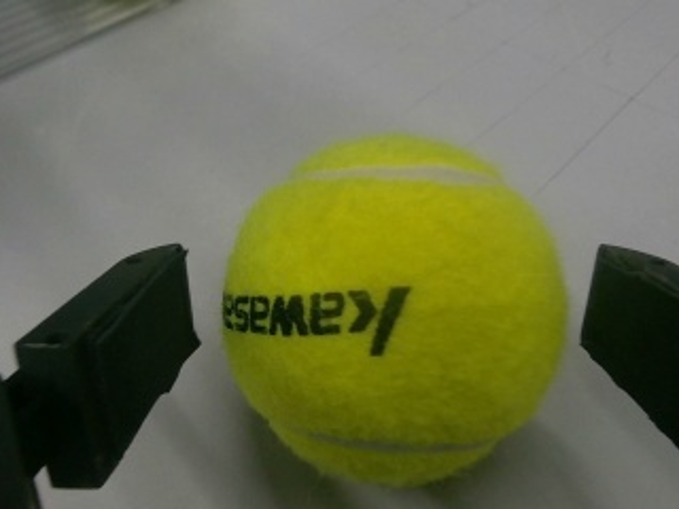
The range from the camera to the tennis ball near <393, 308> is 6.6 cm.
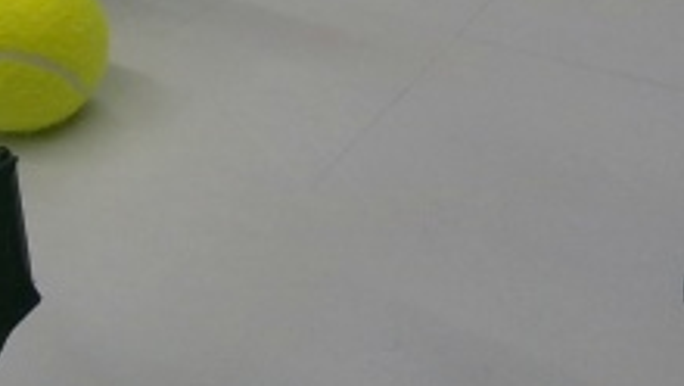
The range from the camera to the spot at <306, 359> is 17.4 cm.
